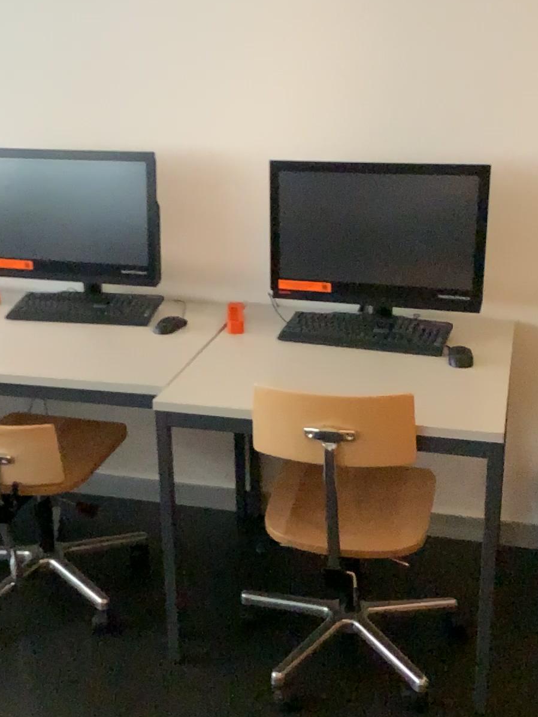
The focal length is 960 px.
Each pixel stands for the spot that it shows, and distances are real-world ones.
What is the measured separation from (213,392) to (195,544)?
866 mm

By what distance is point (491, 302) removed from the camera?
110 inches

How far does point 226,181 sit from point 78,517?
119 centimetres

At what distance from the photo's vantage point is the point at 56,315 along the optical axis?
2903mm

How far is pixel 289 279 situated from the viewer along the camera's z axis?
266 cm

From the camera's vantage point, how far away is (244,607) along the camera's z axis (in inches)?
105

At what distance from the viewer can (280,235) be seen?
2646 millimetres

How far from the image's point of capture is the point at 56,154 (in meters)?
2.93

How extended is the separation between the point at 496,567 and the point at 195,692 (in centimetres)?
100

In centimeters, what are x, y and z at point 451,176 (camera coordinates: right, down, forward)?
(47, -47, 250)

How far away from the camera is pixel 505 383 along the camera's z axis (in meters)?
2.80

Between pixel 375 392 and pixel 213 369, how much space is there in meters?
0.44

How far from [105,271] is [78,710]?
4.08ft

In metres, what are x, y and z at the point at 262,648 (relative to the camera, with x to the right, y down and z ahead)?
(-0.02, 0.76, 2.54)

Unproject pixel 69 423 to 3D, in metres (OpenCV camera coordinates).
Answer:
(-0.54, 0.18, 2.59)

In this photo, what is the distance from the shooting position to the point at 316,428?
209cm

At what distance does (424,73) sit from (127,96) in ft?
2.89

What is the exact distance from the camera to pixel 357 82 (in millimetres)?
2674
